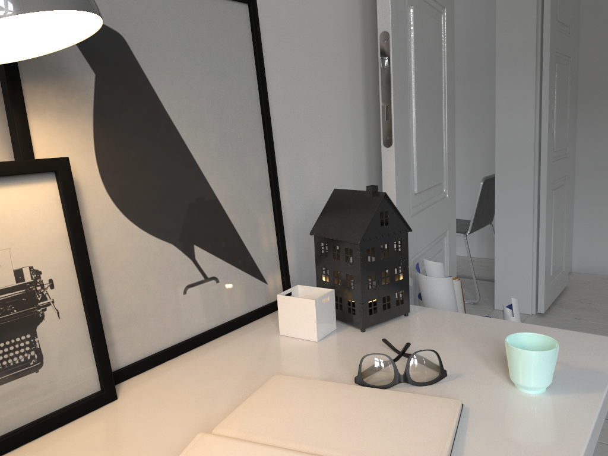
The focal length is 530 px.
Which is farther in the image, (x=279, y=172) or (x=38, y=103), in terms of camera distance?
(x=279, y=172)

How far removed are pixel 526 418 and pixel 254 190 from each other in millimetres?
609

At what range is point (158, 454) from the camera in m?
0.59

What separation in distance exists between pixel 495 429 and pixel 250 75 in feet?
2.41

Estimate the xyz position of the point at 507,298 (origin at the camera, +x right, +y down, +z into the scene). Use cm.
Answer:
(122, 44, 316)

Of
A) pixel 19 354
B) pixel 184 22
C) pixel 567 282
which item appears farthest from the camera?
pixel 567 282

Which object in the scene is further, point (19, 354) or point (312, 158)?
point (312, 158)

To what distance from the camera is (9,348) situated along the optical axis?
0.63 meters

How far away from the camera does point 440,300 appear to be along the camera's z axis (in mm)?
1326

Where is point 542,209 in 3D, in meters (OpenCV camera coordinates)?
(1.34, -0.09, 2.94)

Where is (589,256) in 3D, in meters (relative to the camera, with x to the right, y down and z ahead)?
(2.11, 0.22, 3.89)

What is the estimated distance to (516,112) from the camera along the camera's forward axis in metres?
2.95

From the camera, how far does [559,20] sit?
2922 mm

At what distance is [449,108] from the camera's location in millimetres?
1750

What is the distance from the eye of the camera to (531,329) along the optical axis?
2.89 ft

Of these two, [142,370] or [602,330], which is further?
[602,330]

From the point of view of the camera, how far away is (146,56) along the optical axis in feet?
2.70

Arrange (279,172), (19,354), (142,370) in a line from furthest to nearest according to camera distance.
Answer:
(279,172)
(142,370)
(19,354)

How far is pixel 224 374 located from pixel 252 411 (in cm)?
15

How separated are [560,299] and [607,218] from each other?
88 cm

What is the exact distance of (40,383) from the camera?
650 millimetres

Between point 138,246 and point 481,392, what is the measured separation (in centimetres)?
53

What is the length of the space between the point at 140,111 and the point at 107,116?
0.19 ft
